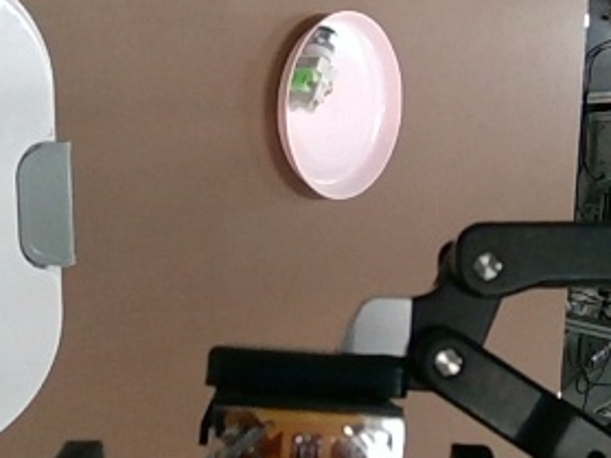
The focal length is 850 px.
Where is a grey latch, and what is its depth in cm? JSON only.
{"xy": [47, 174], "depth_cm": 41.6}
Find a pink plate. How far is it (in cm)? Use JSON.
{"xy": [338, 145], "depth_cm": 82.4}
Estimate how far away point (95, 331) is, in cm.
64.3
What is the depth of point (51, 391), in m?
0.617
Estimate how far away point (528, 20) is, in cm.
113.3
